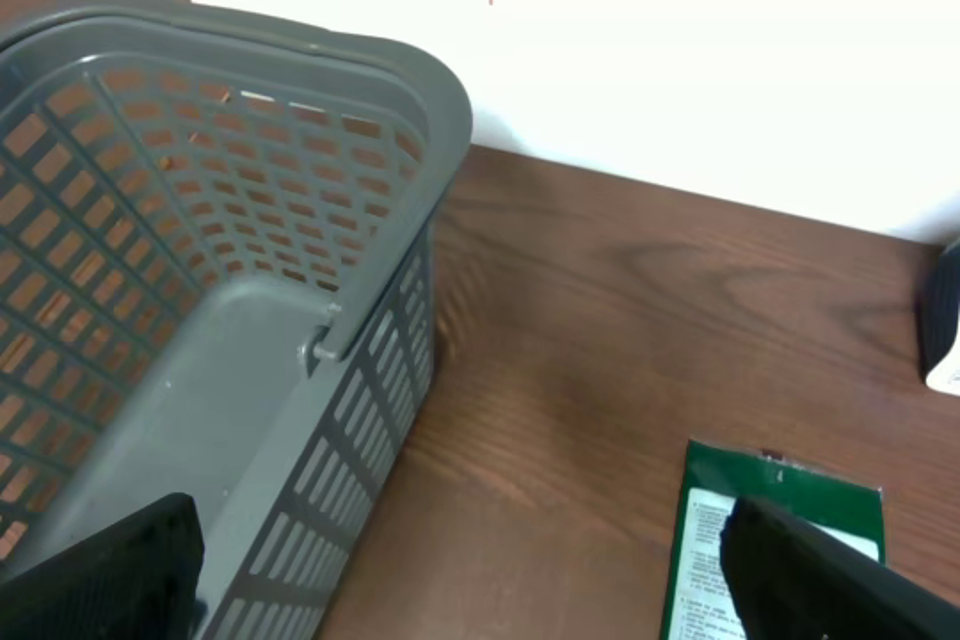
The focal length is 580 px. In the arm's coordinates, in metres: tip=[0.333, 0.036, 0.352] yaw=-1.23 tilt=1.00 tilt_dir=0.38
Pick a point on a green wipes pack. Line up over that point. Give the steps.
Green wipes pack: at (832, 504)
Where the gripper would land: (484, 634)
Offset right in the image: about 0.260 m
Offset up in the image: about 0.085 m
Image right, in the arm's axes = (cos(yaw), sin(yaw)) = (cos(-1.23), sin(-1.23)) = (0.334, -0.942)
Image up, in the arm's axes = (-sin(yaw), cos(yaw)) = (0.942, 0.334)
Move = offset right * image right + offset up * image up = 0.260 * (0.334, -0.942) + 0.085 * (0.942, 0.334) = (0.167, -0.217) m
Goal = tip + move = (0.333, 0.036) + (0.167, -0.217) = (0.500, -0.181) m
Distance to move = sqrt(0.167^2 + (-0.217)^2) = 0.274 m
Lined up to begin with (within 0.02 m)? 0.274 >= 0.02, so no
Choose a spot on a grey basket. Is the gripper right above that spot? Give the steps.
Grey basket: at (173, 166)
Where the gripper would land: (484, 634)
Offset right in the image: about -0.230 m
Offset up in the image: about 0.308 m
Image right, in the arm's axes = (cos(yaw), sin(yaw)) = (cos(-1.23), sin(-1.23)) = (0.334, -0.942)
Image up, in the arm's axes = (-sin(yaw), cos(yaw)) = (0.942, 0.334)
Move = offset right * image right + offset up * image up = -0.230 * (0.334, -0.942) + 0.308 * (0.942, 0.334) = (0.213, 0.320) m
Goal = tip + move = (0.333, 0.036) + (0.213, 0.320) = (0.546, 0.356) m
Distance to move = sqrt(0.213^2 + 0.320^2) = 0.384 m
Lined up (within 0.02 m)? 0.384 >= 0.02, so no
